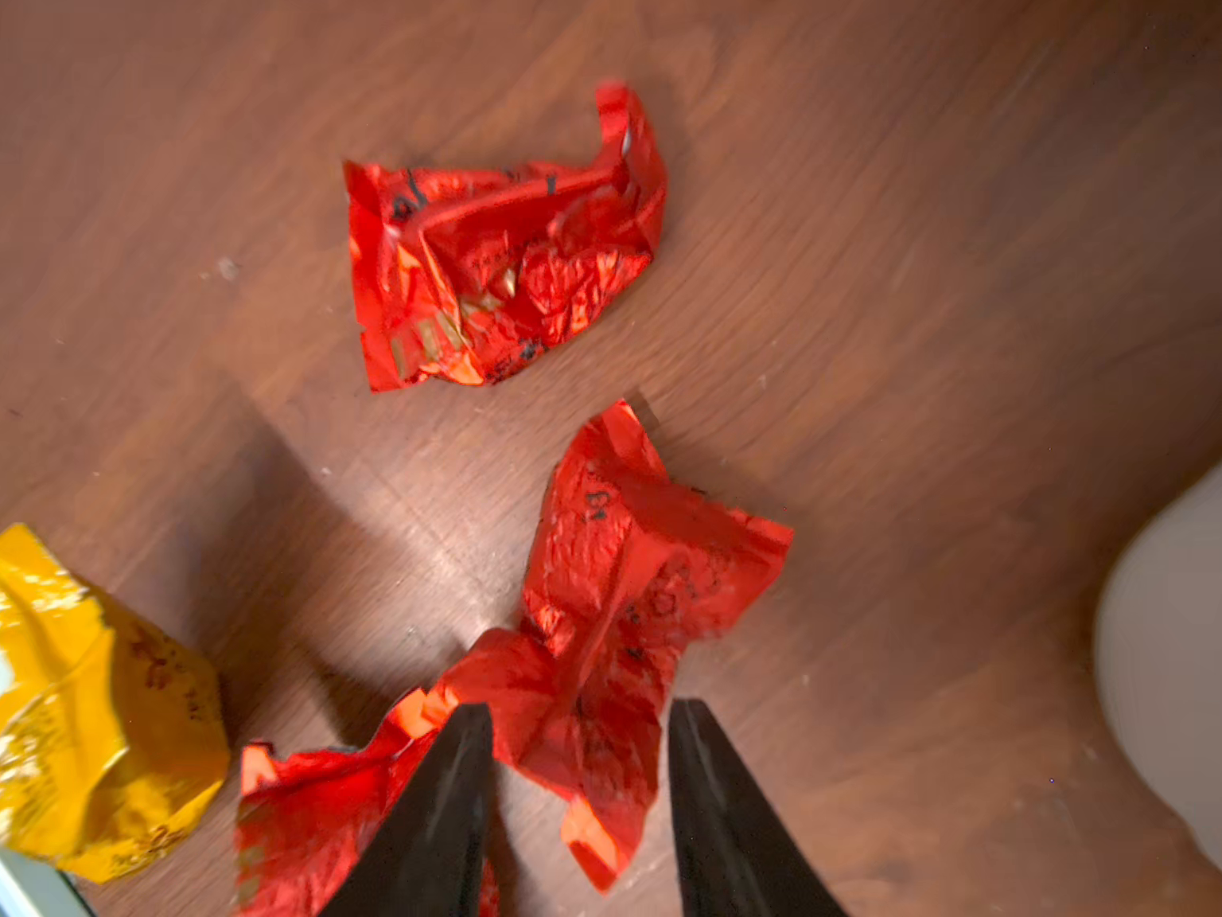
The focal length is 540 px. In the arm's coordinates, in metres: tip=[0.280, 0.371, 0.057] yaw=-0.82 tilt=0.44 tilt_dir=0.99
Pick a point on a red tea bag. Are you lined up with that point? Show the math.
Red tea bag: pixel (494, 258)
Where the gripper would land: (607, 632)
Offset right in the picture ≈ -0.025 m
Offset up in the picture ≈ 0.086 m
Picture right, in the arm's axes = (cos(yaw), sin(yaw)) = (cos(-0.82), sin(-0.82)) = (0.682, -0.731)
Picture up, in the arm's axes = (-sin(yaw), cos(yaw)) = (0.731, 0.682)
Move = offset right × picture right + offset up × picture up = -0.025 × (0.682, -0.731) + 0.086 × (0.731, 0.682) = (0.046, 0.077) m
Goal = tip + move = (0.280, 0.371) + (0.046, 0.077) = (0.326, 0.448) m
Length of the move = √(0.046² + 0.077²) = 0.090 m
Lined up (within 0.02 m)? 0.090 ≥ 0.02, so no
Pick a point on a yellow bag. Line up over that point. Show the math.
Yellow bag: pixel (70, 755)
Where the gripper would land: (607, 632)
Offset right in the picture ≈ -0.094 m
Offset up in the picture ≈ -0.005 m
Picture right, in the arm's axes = (cos(yaw), sin(yaw)) = (cos(-0.82), sin(-0.82)) = (0.682, -0.731)
Picture up, in the arm's axes = (-sin(yaw), cos(yaw)) = (0.731, 0.682)
Move = offset right × picture right + offset up × picture up = -0.094 × (0.682, -0.731) + (-0.005) × (0.731, 0.682) = (-0.068, 0.065) m
Goal = tip + move = (0.280, 0.371) + (-0.068, 0.065) = (0.212, 0.436) m
Length of the move = √((-0.068)² + 0.065²) = 0.094 m
Lined up to begin with (within 0.02 m)? 0.094 ≥ 0.02, so no
